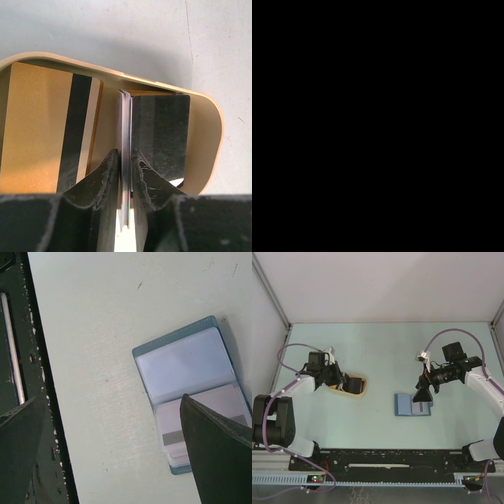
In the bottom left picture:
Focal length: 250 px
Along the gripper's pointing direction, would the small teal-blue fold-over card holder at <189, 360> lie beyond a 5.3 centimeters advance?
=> yes
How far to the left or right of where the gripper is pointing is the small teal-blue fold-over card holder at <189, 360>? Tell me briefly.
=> 8.5 centimeters to the right or so.
